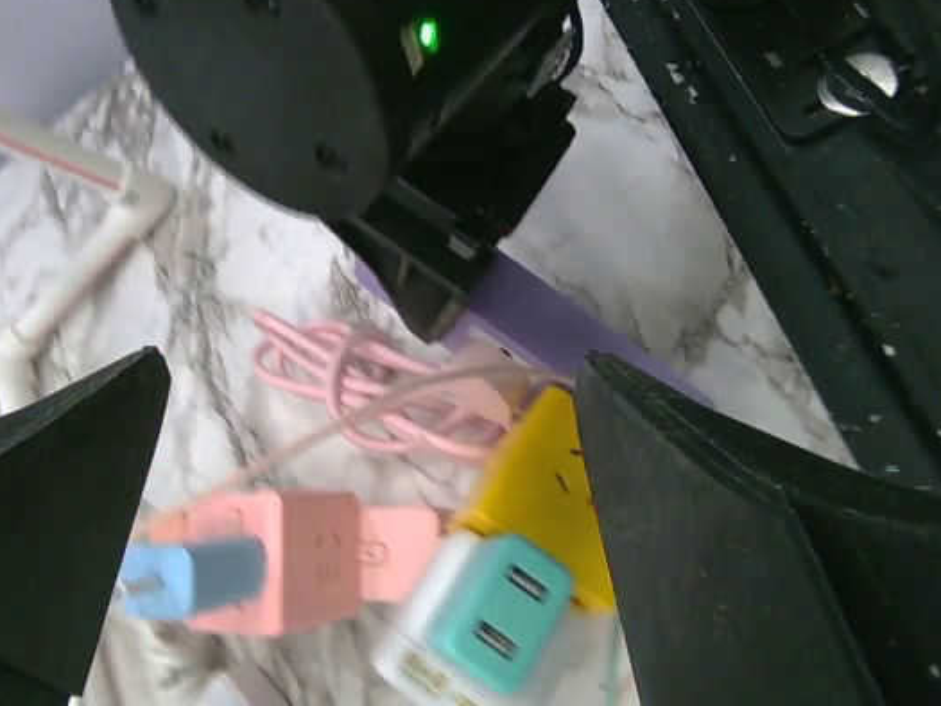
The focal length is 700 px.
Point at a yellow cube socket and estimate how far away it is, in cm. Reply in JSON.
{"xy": [535, 495], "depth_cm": 24.3}
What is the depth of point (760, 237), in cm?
31.7
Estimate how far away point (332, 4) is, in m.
0.09
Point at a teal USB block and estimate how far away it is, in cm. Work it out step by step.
Pixel: (499, 617)
Opposite edges: (464, 672), (544, 553)
Size in pixels = sqrt((544 - 464)**2 + (672 - 553)**2) = 143 px
Physical size ~ 4.2 cm
Depth = focal length * physical size / size in pixels = 700 * 4.2 / 143 = 20.6 cm
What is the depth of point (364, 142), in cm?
10.9
